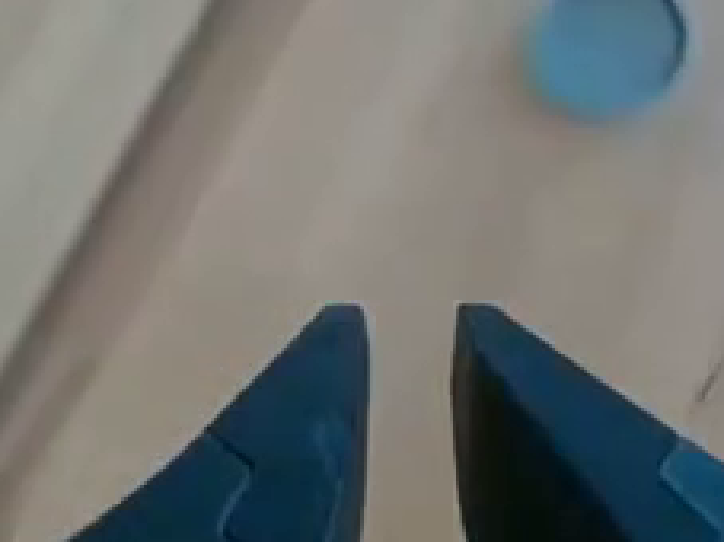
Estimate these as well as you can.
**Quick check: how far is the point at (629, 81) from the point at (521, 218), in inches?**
About 3.0 inches apart.

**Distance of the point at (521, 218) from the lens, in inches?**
Roughly 18.6 inches from the viewpoint.

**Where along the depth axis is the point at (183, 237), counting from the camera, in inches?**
Maybe 17.9 inches.

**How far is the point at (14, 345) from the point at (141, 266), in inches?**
That's roughly 2.8 inches.

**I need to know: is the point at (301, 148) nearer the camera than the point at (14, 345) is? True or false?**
False.

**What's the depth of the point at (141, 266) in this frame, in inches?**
It's roughly 17.8 inches from the lens.

